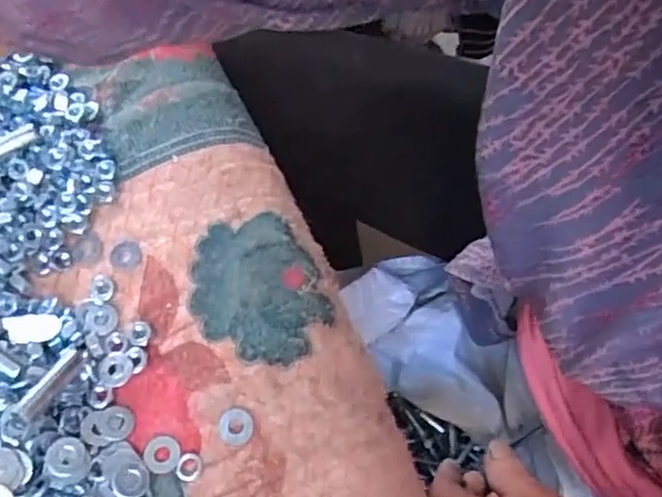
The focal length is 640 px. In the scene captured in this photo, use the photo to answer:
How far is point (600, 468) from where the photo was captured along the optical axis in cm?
38.0

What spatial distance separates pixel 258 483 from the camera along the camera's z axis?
0.33m

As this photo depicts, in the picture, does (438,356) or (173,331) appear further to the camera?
(438,356)

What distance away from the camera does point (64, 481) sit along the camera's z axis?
0.32 m

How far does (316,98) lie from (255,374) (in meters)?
0.26

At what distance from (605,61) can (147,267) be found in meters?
0.28

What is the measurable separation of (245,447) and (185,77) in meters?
0.25

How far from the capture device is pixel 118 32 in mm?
307

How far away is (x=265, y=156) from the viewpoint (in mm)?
438

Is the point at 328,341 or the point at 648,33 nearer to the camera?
the point at 648,33

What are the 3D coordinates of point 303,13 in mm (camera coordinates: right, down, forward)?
(-13, -115, 313)

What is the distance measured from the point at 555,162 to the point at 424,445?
16.43 inches

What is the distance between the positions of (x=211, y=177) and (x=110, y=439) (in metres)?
0.17

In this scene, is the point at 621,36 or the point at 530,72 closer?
the point at 621,36

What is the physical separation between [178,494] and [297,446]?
6.6 centimetres

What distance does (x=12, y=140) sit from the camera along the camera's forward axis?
15.52 inches

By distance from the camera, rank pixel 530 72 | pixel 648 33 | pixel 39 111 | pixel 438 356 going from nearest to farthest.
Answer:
1. pixel 648 33
2. pixel 530 72
3. pixel 39 111
4. pixel 438 356

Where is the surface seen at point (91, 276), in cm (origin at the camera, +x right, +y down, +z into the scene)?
(-14.3, 1.7, 38.3)

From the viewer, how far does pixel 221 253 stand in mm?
385

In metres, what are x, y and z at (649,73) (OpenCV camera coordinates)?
(0.107, -0.059, 0.216)

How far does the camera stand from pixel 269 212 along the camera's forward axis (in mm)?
404

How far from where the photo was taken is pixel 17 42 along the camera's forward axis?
0.981 ft

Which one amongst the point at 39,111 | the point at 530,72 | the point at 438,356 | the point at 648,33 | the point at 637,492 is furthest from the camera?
the point at 438,356
